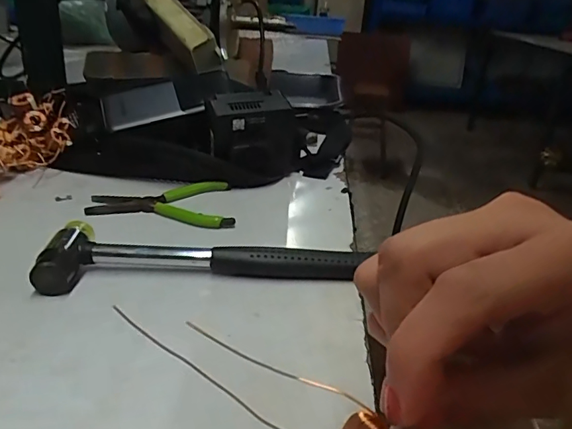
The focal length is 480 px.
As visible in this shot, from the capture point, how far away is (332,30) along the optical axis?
1780 millimetres

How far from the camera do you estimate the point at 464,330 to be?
12.9 cm

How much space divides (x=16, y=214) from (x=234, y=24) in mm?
455

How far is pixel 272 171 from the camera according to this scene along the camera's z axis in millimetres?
462

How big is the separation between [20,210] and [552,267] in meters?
0.39

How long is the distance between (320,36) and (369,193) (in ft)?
2.36

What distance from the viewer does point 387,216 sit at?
2055 mm

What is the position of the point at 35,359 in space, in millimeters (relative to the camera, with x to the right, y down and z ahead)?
(-126, 73, 242)

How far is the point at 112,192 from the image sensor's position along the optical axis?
0.42 metres

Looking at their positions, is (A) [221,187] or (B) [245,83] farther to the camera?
(B) [245,83]

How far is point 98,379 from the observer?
23.5 cm

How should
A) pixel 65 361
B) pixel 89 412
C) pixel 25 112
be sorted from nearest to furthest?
pixel 89 412, pixel 65 361, pixel 25 112

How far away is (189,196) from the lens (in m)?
0.43

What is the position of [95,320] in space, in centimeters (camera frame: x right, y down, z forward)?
(-10.7, 6.0, 27.2)

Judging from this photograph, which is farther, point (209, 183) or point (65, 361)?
point (209, 183)

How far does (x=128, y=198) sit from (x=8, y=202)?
9.6 cm

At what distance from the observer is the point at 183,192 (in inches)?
16.83

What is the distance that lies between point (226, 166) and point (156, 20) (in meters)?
0.29

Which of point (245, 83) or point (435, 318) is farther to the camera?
point (245, 83)

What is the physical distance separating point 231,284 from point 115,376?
0.10 m

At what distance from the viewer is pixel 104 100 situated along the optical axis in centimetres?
48.3

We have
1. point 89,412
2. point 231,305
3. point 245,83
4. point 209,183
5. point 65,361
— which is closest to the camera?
point 89,412

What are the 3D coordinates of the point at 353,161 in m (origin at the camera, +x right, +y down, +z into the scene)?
(0.338, -0.268, 2.429)
